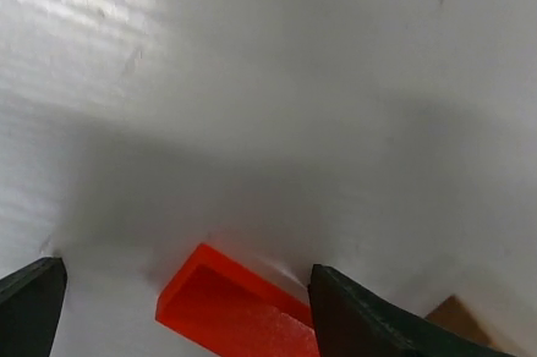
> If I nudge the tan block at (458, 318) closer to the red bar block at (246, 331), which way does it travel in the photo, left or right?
left
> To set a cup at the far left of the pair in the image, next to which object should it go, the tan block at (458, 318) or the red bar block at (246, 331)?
the red bar block
